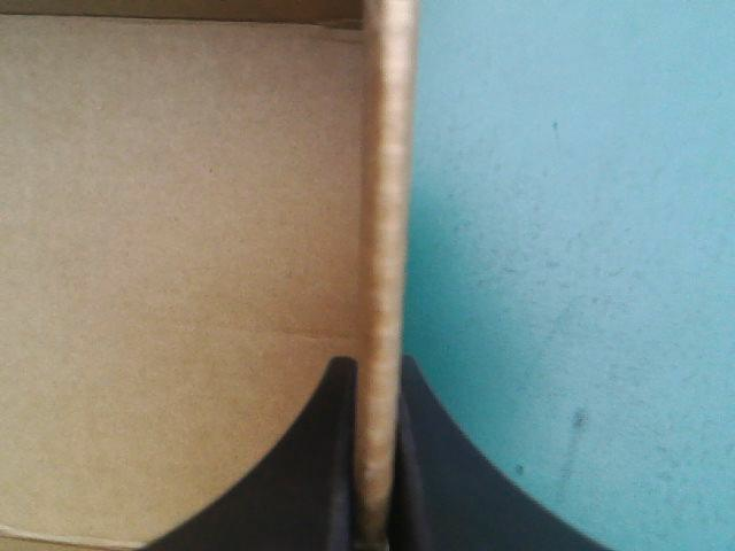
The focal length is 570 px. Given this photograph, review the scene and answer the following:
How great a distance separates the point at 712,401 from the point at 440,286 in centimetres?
13.6

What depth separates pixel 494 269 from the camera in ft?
0.937

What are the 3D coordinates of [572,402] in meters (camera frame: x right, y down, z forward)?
(0.100, 0.074, 0.276)

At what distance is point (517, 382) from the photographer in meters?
0.281

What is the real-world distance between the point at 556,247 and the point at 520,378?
0.067 meters

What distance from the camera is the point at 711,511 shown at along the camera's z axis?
264mm

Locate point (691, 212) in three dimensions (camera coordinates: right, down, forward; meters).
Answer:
(0.155, -0.017, 0.273)

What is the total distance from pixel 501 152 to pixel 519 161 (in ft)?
0.034

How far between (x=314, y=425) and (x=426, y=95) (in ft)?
0.766

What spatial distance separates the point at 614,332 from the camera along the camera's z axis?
0.904 feet

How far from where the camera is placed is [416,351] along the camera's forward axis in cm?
29.0

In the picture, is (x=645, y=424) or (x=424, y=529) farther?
(x=645, y=424)

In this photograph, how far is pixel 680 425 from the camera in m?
0.269

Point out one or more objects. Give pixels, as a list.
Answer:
- box (172, 230)

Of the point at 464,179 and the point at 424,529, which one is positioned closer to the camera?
the point at 424,529

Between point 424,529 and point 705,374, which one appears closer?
point 424,529

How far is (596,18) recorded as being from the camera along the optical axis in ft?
0.923

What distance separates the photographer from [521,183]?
285 millimetres
